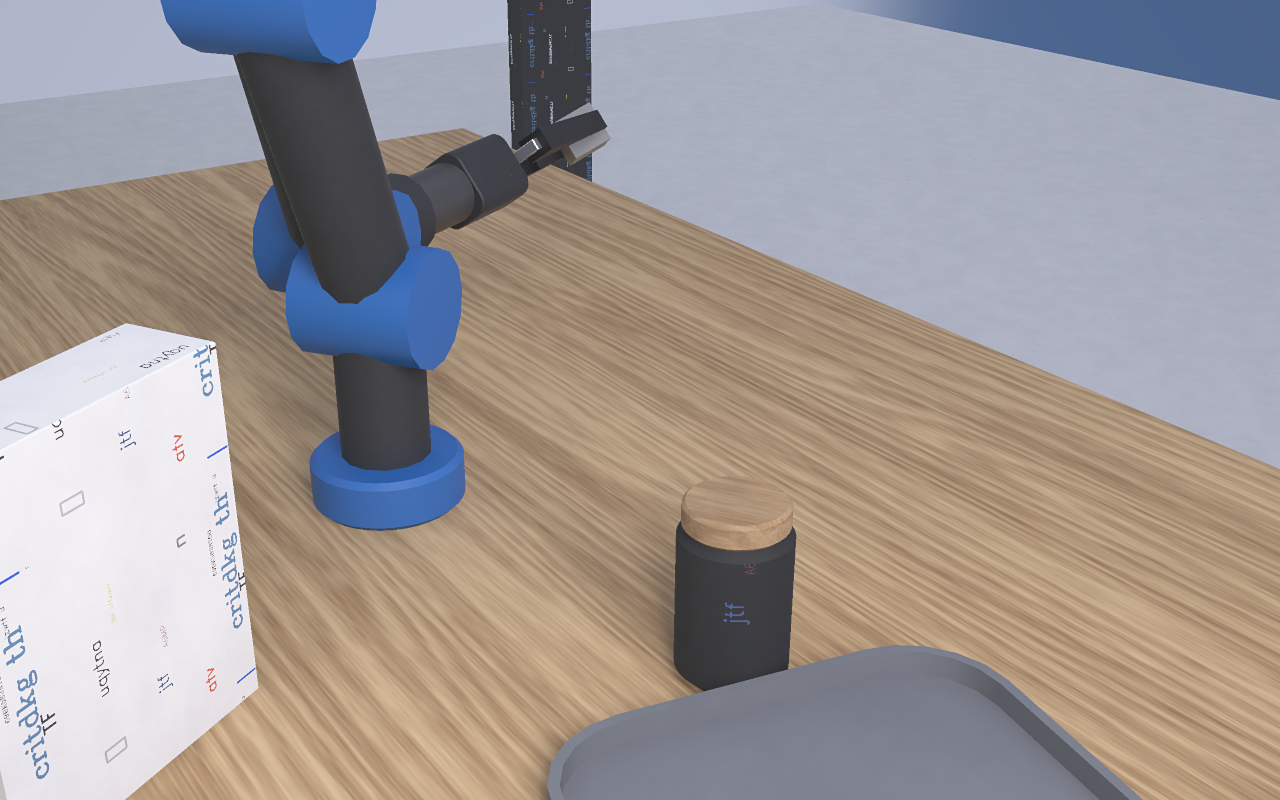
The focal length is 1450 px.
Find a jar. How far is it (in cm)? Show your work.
Position in the image: (733, 581)
Edges: (732, 683), (736, 476)
Span in the image = √((736 - 732)² + (683 - 476)²) = 207 px
Physical span ≈ 11.0 cm
Depth = focal length × physical span / span in the image = 1450 × 11.0 / 207 = 77.1 cm
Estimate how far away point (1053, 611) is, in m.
0.86
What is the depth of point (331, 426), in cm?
108.6
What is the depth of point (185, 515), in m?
0.70
